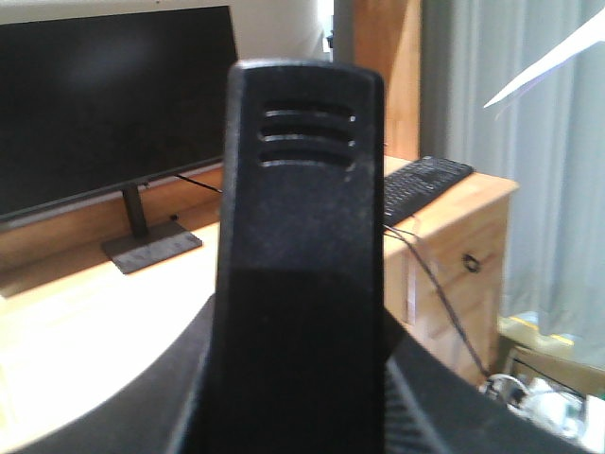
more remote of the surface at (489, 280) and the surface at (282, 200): The surface at (489, 280)
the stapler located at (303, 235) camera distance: 0.083 meters
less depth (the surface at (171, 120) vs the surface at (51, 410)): The surface at (51, 410)
